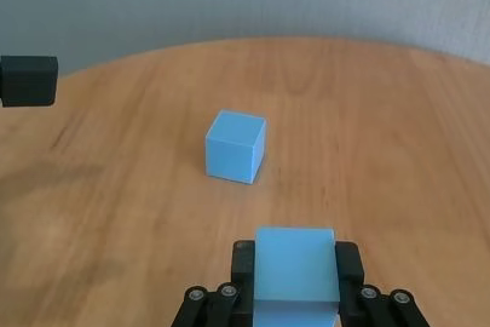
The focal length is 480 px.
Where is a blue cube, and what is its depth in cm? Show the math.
Position in the image: (235, 139)
Endpoints: (228, 178), (241, 114)
Span in the image = √((241 - 228)² + (178 - 114)²) = 65 px
Physical span ≈ 4.1 cm
Depth = focal length · physical span / span in the image = 480 · 4.1 / 65 = 30.3 cm
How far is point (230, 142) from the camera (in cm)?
28.1
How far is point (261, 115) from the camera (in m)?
0.359
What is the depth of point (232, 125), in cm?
29.4
